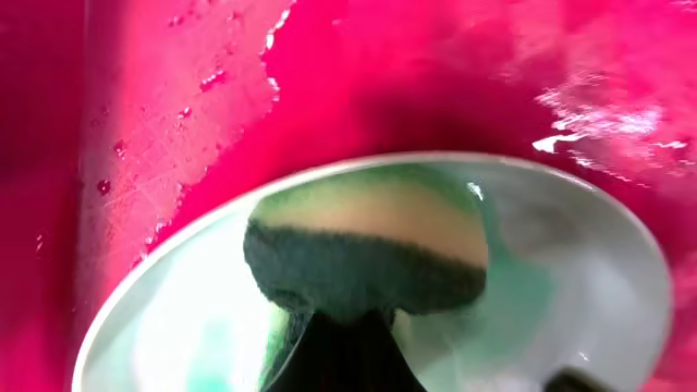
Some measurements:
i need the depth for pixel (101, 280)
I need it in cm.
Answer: Roughly 10 centimeters
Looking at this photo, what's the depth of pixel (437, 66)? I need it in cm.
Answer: Roughly 8 centimeters
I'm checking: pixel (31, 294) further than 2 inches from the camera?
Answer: Yes
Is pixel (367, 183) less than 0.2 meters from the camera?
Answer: Yes
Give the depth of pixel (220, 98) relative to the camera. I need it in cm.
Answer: Roughly 8 centimeters
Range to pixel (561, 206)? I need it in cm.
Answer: Roughly 10 centimeters
